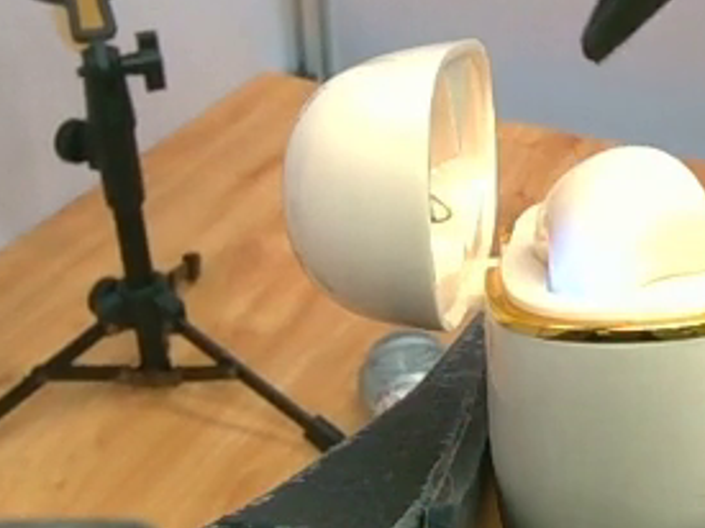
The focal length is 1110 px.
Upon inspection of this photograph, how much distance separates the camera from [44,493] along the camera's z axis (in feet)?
1.932

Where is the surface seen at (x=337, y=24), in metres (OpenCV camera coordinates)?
(-0.011, -0.210, 0.993)

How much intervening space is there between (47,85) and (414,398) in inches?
27.67

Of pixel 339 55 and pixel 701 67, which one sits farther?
pixel 339 55

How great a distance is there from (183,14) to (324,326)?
313 mm

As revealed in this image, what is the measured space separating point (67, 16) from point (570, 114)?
492 millimetres

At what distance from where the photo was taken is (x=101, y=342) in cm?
66.9

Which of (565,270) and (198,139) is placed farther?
(198,139)

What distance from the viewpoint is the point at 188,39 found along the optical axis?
2.895ft

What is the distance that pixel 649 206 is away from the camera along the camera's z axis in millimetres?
86

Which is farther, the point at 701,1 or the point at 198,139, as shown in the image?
the point at 198,139

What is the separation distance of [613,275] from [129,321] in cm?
54.0

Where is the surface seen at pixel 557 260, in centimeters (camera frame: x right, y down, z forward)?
(1.6, 0.0, 8.4)

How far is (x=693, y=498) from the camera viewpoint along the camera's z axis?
0.267ft

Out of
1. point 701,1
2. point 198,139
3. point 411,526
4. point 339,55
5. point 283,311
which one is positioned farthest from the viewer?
point 339,55

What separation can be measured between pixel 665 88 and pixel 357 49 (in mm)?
281

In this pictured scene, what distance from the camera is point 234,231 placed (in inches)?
30.43

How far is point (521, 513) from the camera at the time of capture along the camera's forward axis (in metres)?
0.089

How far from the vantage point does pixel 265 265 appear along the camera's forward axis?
74.0 cm

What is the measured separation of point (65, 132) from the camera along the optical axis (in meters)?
0.563

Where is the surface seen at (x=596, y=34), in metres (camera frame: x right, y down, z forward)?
(0.072, -0.069, 0.324)

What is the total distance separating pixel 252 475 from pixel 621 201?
20.29 inches

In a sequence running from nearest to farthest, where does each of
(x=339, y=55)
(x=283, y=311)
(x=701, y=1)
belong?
(x=283, y=311) < (x=701, y=1) < (x=339, y=55)
